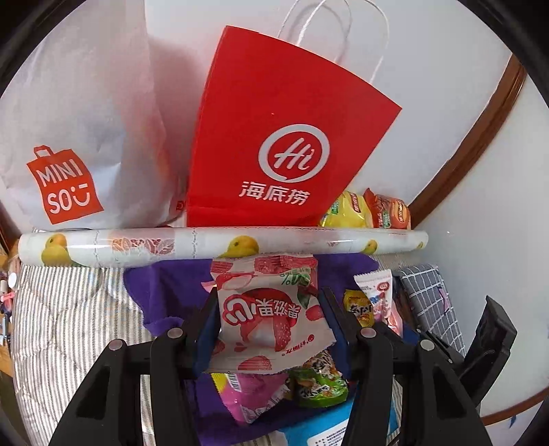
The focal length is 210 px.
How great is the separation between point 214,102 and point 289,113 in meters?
0.073

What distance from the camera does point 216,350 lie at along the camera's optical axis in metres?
0.086

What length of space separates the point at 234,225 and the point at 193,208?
0.067 metres

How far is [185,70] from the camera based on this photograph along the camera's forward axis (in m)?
0.196

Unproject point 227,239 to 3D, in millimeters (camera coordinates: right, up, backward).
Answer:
(-52, -2, -248)

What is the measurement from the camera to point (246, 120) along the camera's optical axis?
182mm

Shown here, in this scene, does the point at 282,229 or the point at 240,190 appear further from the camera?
the point at 282,229

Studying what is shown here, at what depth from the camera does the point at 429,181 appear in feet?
1.754

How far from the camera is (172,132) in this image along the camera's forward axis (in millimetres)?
267

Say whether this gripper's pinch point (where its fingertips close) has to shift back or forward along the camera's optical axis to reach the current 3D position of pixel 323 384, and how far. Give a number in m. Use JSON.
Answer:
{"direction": "forward", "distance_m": 0.043}

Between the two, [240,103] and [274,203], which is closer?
[240,103]

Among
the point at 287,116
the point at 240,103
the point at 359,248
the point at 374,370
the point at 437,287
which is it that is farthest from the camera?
the point at 437,287

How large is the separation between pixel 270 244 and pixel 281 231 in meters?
0.025

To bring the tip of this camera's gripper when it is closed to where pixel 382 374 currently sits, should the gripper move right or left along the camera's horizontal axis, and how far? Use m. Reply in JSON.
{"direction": "right", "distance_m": 0.036}

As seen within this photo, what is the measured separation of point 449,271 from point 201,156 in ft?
2.464

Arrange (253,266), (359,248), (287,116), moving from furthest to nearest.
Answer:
(359,248) > (287,116) > (253,266)

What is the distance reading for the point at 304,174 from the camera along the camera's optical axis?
0.847 feet

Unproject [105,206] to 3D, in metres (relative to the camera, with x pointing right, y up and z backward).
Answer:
(-0.178, 0.034, -0.174)

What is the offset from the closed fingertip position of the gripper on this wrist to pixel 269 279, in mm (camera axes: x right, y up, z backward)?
(0, 13, 20)

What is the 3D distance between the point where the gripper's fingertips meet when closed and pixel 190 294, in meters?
0.142

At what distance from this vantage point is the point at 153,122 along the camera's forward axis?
0.588ft

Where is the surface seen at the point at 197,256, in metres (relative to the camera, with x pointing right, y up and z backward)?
(-0.086, -0.021, -0.236)

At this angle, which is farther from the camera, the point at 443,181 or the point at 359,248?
the point at 443,181

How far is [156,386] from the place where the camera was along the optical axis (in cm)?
4.5

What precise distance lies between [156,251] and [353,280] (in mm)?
305

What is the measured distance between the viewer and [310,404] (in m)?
0.178

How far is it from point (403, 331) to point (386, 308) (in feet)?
0.175
